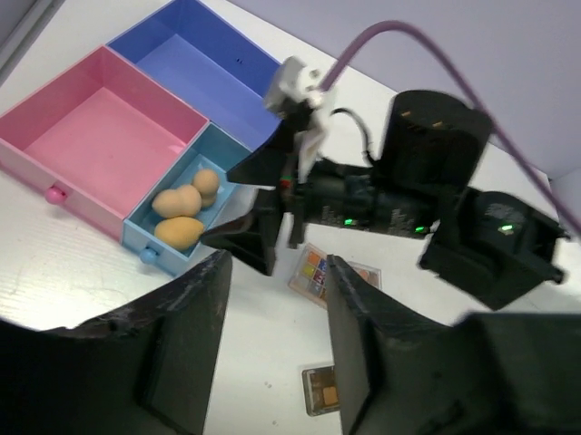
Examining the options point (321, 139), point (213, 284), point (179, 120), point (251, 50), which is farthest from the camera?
point (251, 50)

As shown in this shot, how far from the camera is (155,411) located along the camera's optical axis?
2.89 inches

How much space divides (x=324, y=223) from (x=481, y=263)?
124 millimetres

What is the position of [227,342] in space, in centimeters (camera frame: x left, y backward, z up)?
(7.4, -41.6, -14.2)

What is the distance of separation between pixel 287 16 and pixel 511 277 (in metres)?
0.606

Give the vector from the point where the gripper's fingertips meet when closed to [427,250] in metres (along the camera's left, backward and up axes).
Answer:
(-0.109, -0.118, -0.006)

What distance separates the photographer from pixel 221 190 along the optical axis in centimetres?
48.3

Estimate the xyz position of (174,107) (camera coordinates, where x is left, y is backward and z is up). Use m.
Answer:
(0.143, -0.437, 0.140)

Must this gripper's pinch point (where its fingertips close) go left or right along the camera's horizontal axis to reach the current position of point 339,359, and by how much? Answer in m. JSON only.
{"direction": "right", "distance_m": 0.020}

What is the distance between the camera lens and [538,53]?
2.137 feet

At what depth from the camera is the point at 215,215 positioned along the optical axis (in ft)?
1.513

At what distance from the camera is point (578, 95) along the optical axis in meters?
0.721

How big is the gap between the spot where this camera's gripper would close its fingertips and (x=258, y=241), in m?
0.157

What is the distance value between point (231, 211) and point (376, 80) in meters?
0.471

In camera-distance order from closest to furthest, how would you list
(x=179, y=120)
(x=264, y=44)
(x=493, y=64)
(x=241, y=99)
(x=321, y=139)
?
(x=321, y=139) < (x=179, y=120) < (x=241, y=99) < (x=264, y=44) < (x=493, y=64)

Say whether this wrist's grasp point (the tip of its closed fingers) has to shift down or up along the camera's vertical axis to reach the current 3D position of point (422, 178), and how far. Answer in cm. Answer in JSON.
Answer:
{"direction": "up", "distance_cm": 4.8}

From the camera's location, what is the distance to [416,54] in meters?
0.689

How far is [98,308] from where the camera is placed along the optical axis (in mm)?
371

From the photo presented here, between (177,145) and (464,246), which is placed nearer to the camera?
(464,246)

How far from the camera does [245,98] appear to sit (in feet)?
1.856

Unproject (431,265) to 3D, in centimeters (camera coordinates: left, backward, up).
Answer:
(-10.7, -27.0, -3.4)

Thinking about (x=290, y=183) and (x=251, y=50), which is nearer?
(x=290, y=183)

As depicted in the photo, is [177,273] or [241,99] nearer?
[177,273]

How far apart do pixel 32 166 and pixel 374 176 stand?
1.042ft

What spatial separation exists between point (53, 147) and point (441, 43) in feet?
2.167

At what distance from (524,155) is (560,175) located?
0.485ft

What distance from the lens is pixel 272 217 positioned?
26.2cm
